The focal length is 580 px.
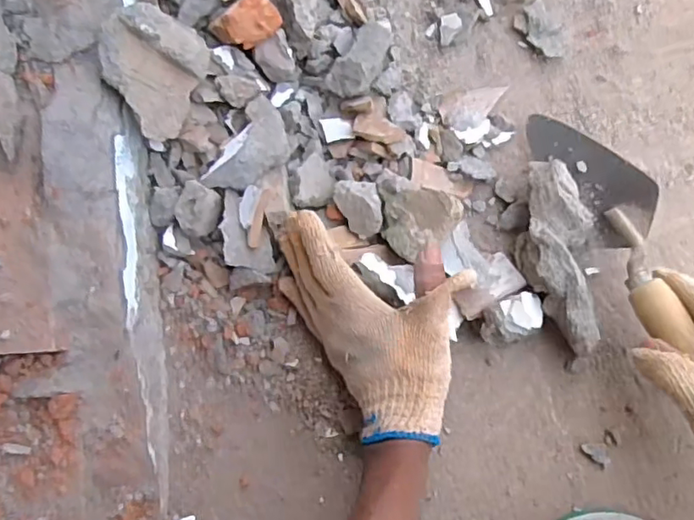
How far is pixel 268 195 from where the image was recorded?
474 millimetres

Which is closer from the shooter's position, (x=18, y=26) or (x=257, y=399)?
(x=18, y=26)

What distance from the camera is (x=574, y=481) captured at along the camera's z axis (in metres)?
0.475

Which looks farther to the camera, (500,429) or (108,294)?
(500,429)

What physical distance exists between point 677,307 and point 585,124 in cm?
18.6

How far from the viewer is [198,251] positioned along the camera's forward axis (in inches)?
19.45

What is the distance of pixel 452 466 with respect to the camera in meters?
0.488

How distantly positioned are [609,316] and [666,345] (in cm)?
8.2

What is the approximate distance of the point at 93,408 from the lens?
43.9 cm

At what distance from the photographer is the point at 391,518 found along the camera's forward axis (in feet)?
1.204

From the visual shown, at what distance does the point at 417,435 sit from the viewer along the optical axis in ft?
1.319

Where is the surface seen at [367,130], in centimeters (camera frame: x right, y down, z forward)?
(1.7, -10.7, 48.2)

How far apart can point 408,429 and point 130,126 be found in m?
0.311

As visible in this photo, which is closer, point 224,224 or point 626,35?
point 224,224

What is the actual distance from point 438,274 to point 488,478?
0.201 metres

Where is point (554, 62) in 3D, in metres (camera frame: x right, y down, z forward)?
(0.185, -0.176, 0.517)

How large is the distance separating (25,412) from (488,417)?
36.2 cm

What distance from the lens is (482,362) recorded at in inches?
19.64

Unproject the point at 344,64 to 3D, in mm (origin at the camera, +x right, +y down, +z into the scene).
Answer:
(-2, -163, 492)

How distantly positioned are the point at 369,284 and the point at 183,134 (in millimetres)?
194

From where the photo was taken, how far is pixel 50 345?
1.341ft
